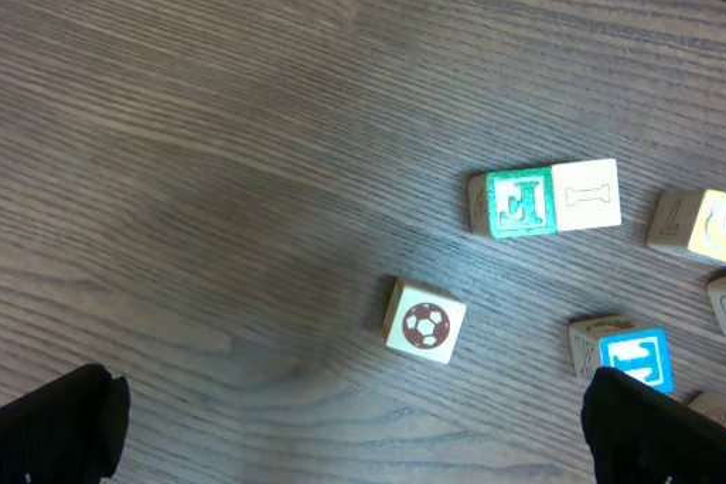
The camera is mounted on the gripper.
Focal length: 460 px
Q: how far sideways is the green-faced cube at pixel (511, 194) from the tool tip
(in m) A rough figure will do.
A: 0.08 meters right
Q: gripper has to go right for the ball-marked cube at pixel (423, 320)? Reply YES or NO.
A: YES
Q: What distance along the pointing axis separates the jaws from the ball-marked cube at pixel (423, 320)? (in m) A rough figure will do.
A: 0.10 meters
Q: How far does the hand need to go straight ahead to be even with the green-faced cube at pixel (511, 194)? (in m) A rough figure will do.
A: 0.12 meters
